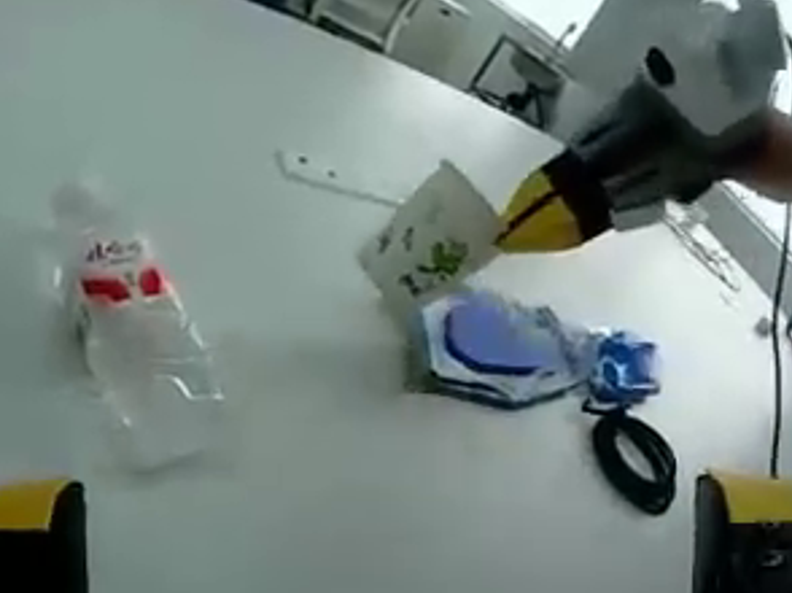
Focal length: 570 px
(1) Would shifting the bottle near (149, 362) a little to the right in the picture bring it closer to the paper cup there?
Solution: Yes
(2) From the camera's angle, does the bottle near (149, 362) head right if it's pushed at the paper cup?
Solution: Yes
